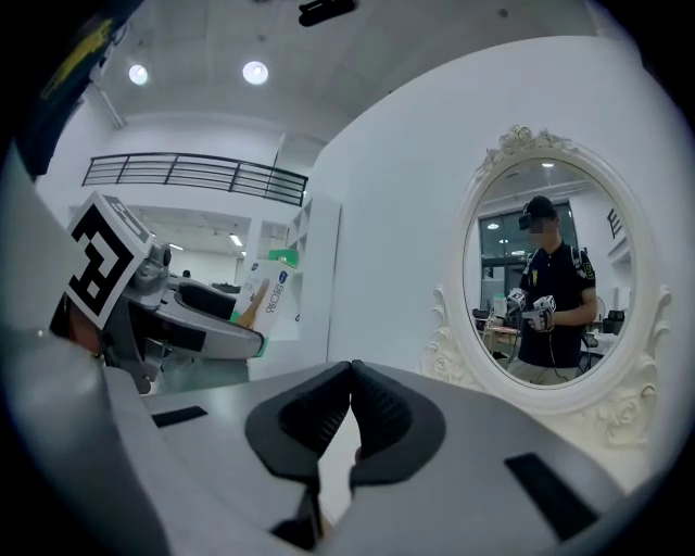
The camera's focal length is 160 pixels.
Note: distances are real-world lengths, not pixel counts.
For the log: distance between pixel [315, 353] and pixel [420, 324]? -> Approximately 102.5 cm
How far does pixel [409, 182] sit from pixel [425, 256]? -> Approximately 37.8 cm
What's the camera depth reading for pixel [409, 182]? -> Approximately 68.1 cm
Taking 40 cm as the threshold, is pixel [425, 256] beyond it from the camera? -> Yes
